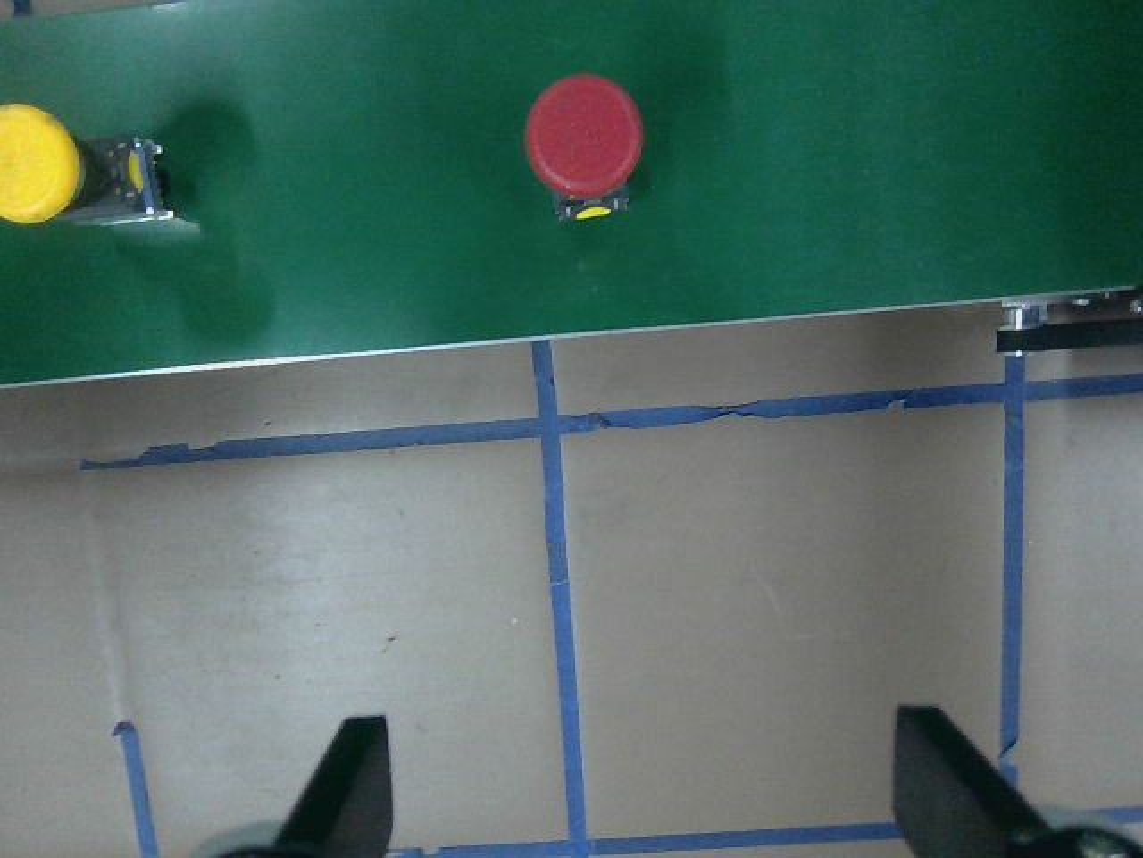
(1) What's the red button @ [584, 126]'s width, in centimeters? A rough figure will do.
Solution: 4 centimeters
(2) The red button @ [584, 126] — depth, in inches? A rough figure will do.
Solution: 12 inches
